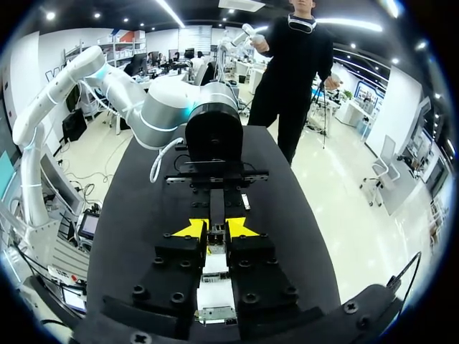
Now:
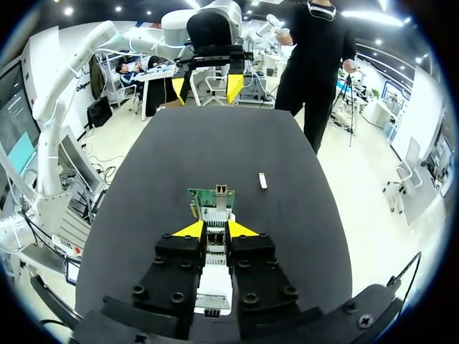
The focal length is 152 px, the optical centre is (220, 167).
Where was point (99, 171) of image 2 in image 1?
[78, 189]
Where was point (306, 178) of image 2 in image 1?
[284, 192]
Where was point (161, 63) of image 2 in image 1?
[135, 74]
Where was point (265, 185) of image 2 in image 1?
[248, 206]
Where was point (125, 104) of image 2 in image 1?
[99, 116]
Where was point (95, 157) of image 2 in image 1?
[72, 174]
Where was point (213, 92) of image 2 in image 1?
hidden
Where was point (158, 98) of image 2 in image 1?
hidden
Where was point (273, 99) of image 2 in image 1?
[246, 108]
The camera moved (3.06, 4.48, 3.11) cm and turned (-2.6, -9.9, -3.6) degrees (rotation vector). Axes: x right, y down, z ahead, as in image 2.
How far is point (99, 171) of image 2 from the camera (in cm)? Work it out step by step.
In image 1: (78, 189)
Lens distortion: too large to triangulate
Estimated depth ~ 144.2 cm
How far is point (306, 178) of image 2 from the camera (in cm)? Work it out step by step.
In image 1: (284, 192)
Lens distortion: too large to triangulate
Estimated depth ~ 39.0 cm
